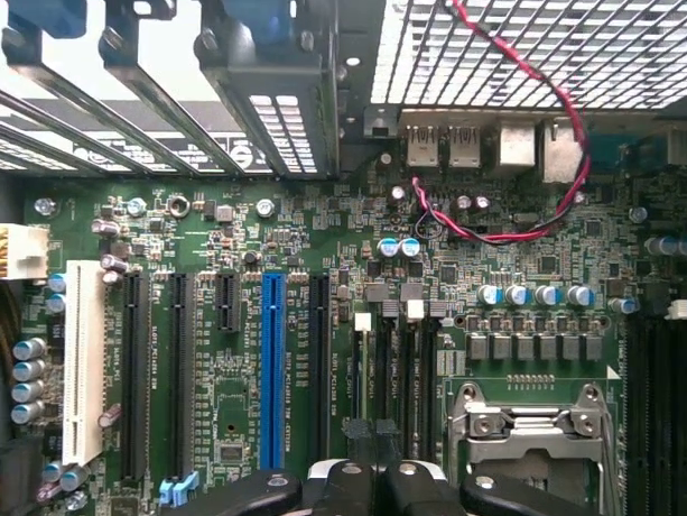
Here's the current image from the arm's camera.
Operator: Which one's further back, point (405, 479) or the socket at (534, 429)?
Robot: The socket at (534, 429)
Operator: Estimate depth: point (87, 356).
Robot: 7.5in
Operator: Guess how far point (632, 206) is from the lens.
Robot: 8.0in
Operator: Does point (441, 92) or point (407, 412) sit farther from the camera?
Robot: Point (407, 412)
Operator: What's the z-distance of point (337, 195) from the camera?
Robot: 8.0in
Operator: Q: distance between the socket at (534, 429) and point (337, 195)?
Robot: 5.4in
